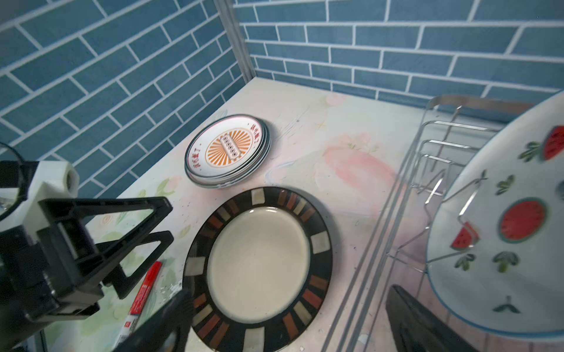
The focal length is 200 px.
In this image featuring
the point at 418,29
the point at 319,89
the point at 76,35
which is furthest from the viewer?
the point at 319,89

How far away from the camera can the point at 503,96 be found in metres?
0.342

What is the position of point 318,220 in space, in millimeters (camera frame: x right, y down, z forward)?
(48, 51, 300)

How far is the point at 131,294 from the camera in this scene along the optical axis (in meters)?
0.331

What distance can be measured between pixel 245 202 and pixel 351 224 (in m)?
0.184

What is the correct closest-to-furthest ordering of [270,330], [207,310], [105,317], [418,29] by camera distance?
[270,330]
[207,310]
[105,317]
[418,29]

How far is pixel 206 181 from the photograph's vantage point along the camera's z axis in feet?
1.285

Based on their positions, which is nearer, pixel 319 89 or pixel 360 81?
pixel 360 81

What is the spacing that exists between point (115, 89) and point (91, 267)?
481 millimetres

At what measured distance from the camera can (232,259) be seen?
12.76 inches

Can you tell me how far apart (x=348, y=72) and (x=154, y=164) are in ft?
1.896

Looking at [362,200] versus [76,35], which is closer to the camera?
[362,200]

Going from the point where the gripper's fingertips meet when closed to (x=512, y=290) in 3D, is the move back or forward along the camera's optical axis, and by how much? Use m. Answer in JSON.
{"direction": "forward", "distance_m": 0.053}

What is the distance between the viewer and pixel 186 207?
412mm

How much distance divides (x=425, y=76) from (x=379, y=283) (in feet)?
1.250

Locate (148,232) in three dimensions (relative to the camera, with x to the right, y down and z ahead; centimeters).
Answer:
(-11.7, 3.8, 16.7)

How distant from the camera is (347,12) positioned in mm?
398

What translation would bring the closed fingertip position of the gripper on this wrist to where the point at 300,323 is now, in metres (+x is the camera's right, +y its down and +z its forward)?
(0.018, 0.106, 0.144)

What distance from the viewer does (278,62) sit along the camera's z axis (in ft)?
1.959

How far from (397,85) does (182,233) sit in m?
0.534

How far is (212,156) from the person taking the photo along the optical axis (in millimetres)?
435

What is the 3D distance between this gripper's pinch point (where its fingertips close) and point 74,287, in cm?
13.2

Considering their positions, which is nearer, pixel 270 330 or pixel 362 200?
pixel 270 330

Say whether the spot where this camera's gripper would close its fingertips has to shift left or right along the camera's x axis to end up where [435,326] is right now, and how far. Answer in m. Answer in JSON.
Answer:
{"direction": "right", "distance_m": 0.052}

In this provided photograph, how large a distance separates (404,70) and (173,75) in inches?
22.20

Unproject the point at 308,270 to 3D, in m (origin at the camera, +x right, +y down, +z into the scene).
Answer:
(0.030, 0.114, 0.279)

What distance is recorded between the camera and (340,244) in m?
0.297
